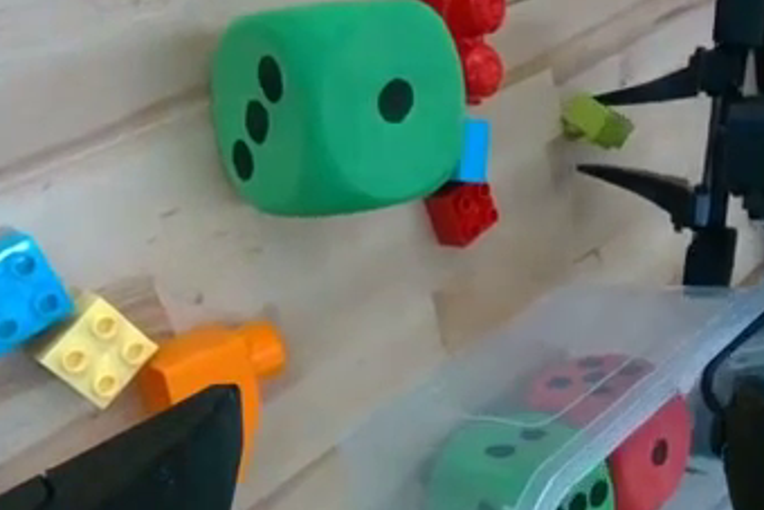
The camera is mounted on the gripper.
Need to align with the green block seen at (340,88): what's my horizontal and vertical correction?
1. right: 4 centimetres / down: 3 centimetres
2. left: 4 centimetres / down: 3 centimetres
3. left: 4 centimetres / up: 3 centimetres
4. right: 4 centimetres / up: 3 centimetres
Answer: 3. left: 4 centimetres / up: 3 centimetres
What forward distance along the approach axis separates the fingertips from the green block seen at (340,88)?
1. 25 centimetres
2. 12 centimetres
3. 17 centimetres
Answer: 3. 17 centimetres
